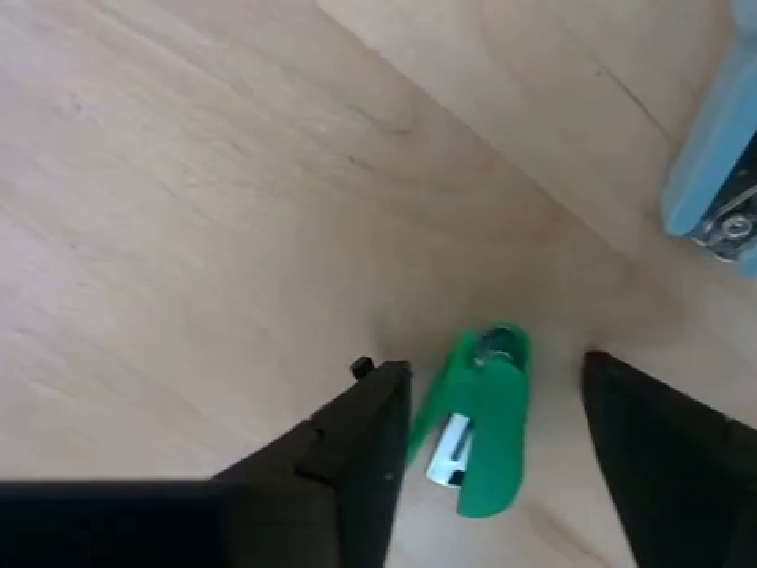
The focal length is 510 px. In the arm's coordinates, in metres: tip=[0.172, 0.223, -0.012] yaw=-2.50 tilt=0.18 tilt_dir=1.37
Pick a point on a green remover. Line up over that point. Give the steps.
Green remover: at (478, 425)
Going straight down, the gripper lands at: (496, 373)
Gap right in the image ≈ -0.003 m
Gap up in the image ≈ -0.006 m
Image right, in the arm's axes = (cos(yaw), sin(yaw)) = (cos(-2.50), sin(-2.50)) = (-0.801, -0.598)
Image up, in the arm's axes = (-sin(yaw), cos(yaw)) = (0.598, -0.801)
Move = gap right × image right + gap up × image up = -0.003 × (-0.801, -0.598) + (-0.006) × (0.598, -0.801) = (-0.001, 0.007) m
New position = tip + move = (0.172, 0.223) + (-0.001, 0.007) = (0.171, 0.230) m
Distance to move = √((-0.001)² + 0.007²) = 0.007 m
Lined up to begin with (within 0.02 m)? 0.007 < 0.02, so yes
